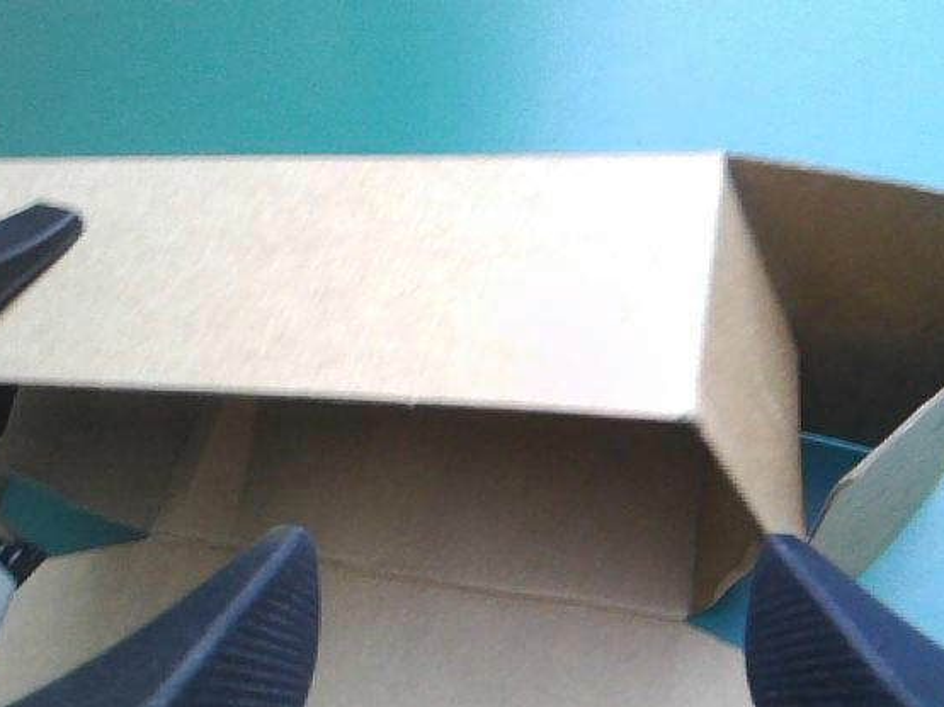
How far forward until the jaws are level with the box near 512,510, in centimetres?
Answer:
Something like 25 cm.
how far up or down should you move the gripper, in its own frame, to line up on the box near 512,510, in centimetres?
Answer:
The gripper should go 13 cm down.
